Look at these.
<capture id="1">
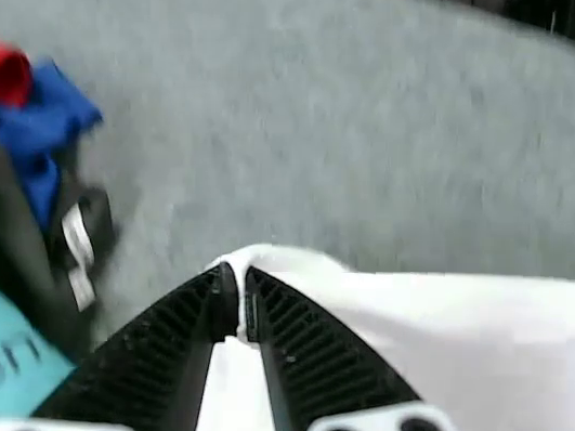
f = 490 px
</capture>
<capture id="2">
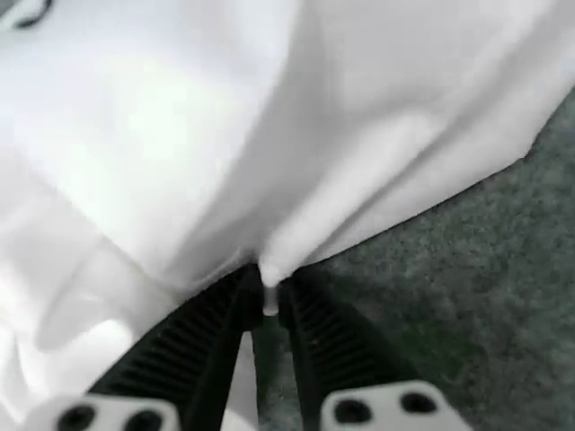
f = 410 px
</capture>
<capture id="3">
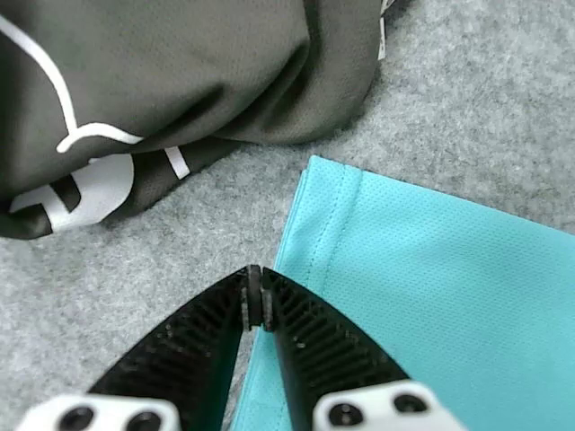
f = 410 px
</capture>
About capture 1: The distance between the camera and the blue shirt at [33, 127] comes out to 26.6 centimetres.
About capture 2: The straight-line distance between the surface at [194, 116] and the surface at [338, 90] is 4.1 centimetres.
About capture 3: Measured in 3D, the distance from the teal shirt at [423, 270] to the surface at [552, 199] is 5.9 centimetres.
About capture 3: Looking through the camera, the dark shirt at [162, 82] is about 10.9 centimetres away.
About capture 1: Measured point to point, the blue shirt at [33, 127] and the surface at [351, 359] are 24.3 centimetres apart.
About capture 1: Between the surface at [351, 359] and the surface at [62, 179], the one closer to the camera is the surface at [351, 359].
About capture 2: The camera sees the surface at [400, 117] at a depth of 11.5 centimetres.
